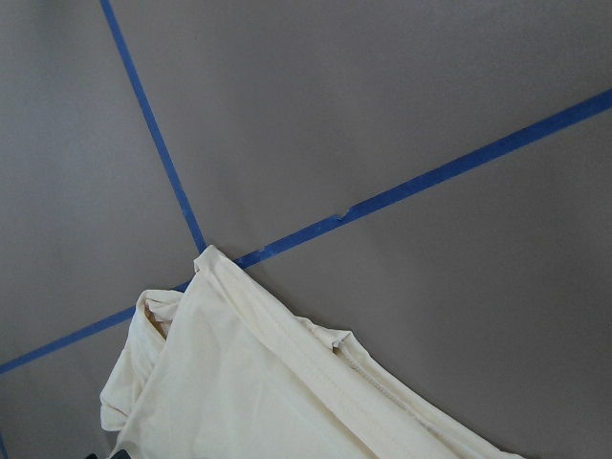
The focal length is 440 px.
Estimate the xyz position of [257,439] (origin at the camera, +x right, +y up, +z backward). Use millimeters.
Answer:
(-41, -176, -368)

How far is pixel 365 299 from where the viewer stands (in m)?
0.32

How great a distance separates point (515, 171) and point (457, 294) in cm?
8.7

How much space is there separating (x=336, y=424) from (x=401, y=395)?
5.9 cm

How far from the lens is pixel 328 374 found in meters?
0.33

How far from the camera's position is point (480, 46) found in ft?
0.90

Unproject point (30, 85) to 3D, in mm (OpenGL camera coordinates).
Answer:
(-285, 147, -453)

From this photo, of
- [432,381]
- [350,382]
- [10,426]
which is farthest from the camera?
[10,426]

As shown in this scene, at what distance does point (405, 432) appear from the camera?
0.31 meters

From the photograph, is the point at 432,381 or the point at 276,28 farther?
the point at 276,28

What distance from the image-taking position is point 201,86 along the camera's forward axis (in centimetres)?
36.5

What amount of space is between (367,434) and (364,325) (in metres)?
0.08

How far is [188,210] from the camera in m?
0.38

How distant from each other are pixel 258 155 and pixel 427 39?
146 mm

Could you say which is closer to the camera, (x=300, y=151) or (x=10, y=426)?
(x=300, y=151)

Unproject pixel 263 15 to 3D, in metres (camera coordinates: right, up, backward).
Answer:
(-0.033, 0.161, -0.335)

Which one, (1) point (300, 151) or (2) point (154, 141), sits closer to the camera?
(1) point (300, 151)

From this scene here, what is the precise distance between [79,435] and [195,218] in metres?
0.29

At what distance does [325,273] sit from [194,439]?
0.677 ft

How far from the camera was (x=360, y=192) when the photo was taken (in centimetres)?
31.4

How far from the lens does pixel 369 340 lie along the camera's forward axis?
12.58 inches

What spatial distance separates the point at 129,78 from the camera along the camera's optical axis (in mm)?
396

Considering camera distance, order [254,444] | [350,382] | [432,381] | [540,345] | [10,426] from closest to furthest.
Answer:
[540,345] < [432,381] < [350,382] < [254,444] < [10,426]
